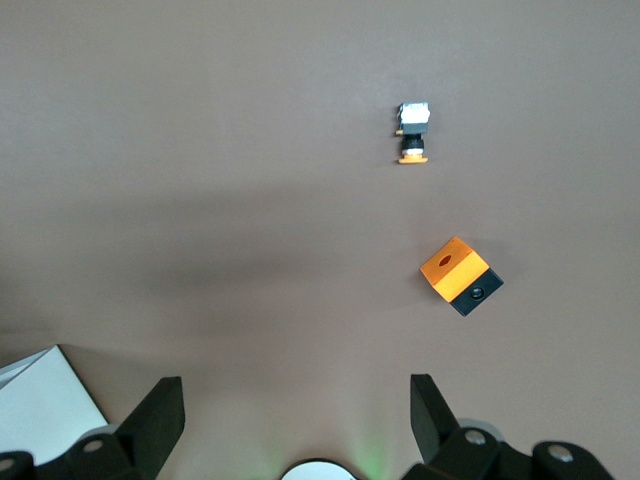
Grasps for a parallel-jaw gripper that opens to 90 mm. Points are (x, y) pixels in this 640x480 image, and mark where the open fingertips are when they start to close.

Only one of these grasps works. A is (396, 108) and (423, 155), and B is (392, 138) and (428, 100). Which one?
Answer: B

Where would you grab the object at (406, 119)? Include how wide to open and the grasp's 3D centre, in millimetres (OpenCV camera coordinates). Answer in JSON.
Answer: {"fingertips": [[388, 133], [430, 133]], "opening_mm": 57, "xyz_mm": [118, -146, 522]}

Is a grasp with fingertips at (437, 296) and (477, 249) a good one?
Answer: Yes

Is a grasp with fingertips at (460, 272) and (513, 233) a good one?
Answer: No

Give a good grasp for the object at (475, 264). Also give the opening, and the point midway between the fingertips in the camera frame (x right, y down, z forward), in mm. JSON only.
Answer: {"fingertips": [[437, 297], [487, 258]], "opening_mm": 87, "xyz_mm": [196, 51, 540]}

